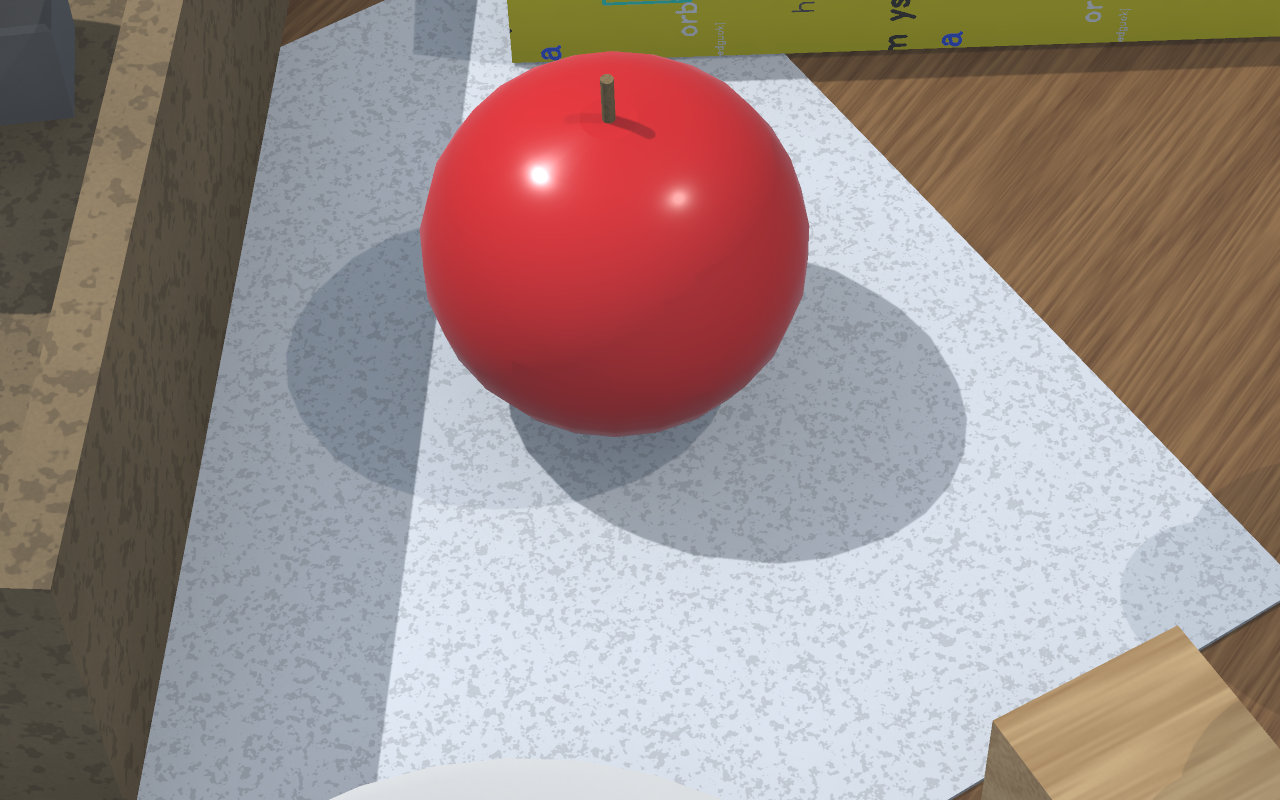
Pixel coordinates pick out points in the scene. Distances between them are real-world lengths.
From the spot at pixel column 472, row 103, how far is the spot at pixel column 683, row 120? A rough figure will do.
4 inches.
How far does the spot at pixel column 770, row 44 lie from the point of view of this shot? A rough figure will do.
24 inches.
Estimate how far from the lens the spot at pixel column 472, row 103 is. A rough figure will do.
24 inches.
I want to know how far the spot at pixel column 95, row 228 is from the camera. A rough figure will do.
19 inches.
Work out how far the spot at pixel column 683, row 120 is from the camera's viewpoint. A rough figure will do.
20 inches.
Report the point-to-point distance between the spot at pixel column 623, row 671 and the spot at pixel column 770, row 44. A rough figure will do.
6 inches.
